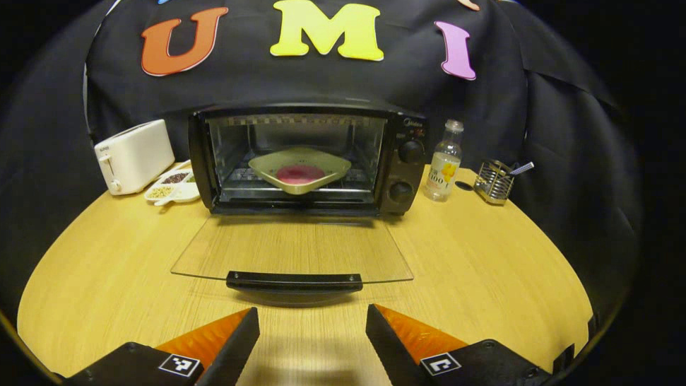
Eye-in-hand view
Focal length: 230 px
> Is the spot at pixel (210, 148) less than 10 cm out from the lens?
no
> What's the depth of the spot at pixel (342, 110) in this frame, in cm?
25.8
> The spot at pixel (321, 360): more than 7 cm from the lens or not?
yes
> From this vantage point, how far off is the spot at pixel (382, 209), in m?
0.331
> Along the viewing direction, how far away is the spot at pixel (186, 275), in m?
0.203
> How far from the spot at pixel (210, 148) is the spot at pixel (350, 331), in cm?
30.0
